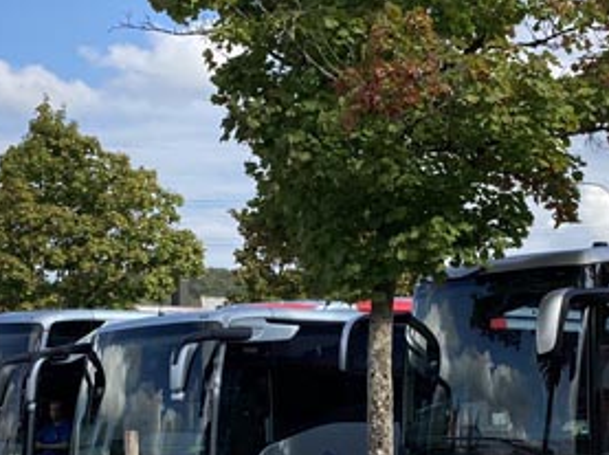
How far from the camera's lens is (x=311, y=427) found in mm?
18053

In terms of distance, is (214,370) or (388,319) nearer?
(388,319)

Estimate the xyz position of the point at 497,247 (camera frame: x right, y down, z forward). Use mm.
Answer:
(1587, 164, 13539)

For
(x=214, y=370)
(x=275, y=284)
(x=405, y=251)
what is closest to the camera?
(x=405, y=251)

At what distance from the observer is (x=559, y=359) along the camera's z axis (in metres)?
14.9

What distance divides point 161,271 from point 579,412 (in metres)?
25.0

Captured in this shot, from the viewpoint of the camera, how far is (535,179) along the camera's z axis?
13798mm

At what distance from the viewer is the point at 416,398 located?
52.5 ft

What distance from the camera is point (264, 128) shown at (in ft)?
44.1

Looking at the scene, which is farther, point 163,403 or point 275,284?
point 275,284

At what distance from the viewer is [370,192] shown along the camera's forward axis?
1307 centimetres

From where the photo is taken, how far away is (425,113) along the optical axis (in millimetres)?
12787

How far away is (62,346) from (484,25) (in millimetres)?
8250

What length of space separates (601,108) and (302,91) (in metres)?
2.45

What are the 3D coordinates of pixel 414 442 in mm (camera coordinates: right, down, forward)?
(1063, 2084, 15852)

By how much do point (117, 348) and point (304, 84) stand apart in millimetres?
5747

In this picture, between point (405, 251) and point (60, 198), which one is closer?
point (405, 251)

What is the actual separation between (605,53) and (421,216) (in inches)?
81.6

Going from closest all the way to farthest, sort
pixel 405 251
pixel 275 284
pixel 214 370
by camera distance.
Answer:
pixel 405 251
pixel 214 370
pixel 275 284

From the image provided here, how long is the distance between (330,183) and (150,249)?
26.2 meters

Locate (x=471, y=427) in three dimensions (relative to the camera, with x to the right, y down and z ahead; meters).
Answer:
(1.56, 1.87, 15.33)

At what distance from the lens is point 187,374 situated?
17.3 metres

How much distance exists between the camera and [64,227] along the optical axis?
38384mm
